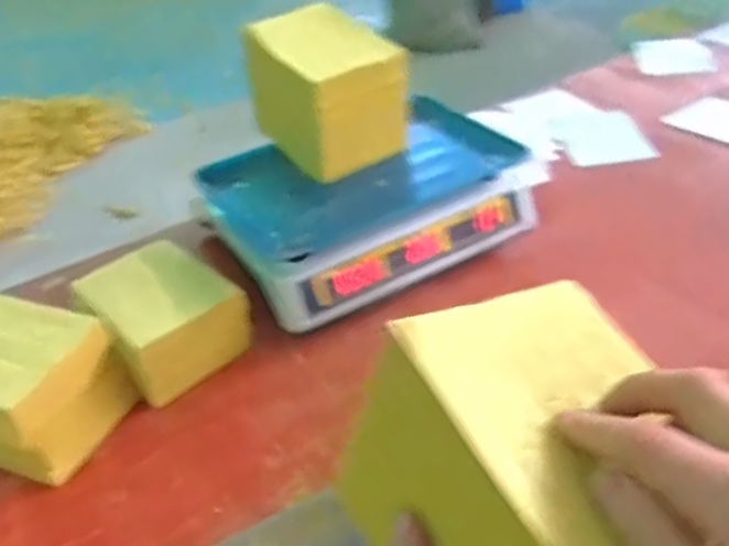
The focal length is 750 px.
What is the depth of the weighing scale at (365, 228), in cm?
85.9
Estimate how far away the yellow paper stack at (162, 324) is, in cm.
78.6
